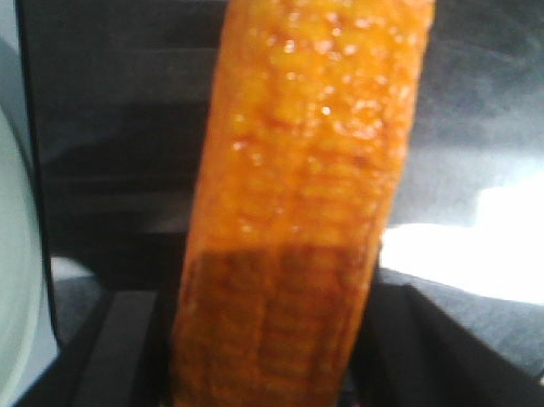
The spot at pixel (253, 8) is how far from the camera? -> The camera is 3.6 inches from the spot at pixel (253, 8).
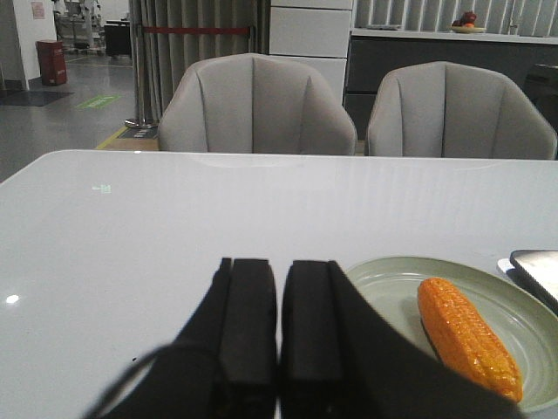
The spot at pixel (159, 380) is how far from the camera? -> The camera is 2.6 inches from the spot at pixel (159, 380).
